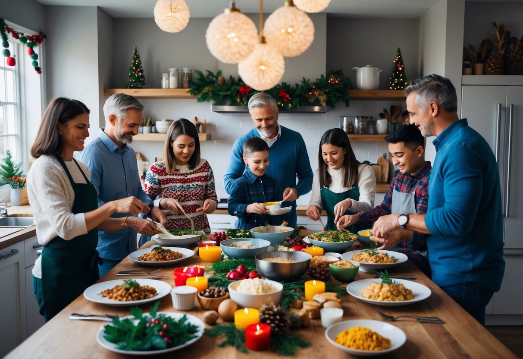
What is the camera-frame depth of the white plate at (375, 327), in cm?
142.1
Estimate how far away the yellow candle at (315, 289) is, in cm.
169.9
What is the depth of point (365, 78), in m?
4.95
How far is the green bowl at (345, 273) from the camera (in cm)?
191.6
